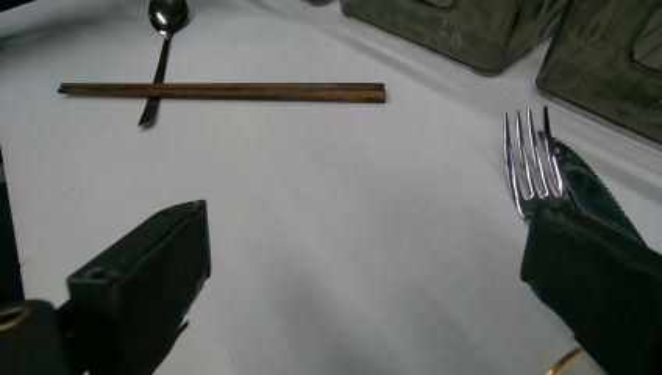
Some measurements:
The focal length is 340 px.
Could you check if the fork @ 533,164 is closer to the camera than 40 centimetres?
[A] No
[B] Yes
B
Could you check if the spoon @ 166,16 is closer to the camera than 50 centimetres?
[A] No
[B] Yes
B
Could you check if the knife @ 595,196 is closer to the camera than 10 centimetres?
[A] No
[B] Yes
A
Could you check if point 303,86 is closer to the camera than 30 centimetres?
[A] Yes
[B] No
A
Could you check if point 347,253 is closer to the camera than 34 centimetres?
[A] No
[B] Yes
B
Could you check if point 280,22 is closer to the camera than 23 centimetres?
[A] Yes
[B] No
B
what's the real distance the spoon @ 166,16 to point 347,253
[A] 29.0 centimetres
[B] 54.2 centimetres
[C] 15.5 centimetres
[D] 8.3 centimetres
A
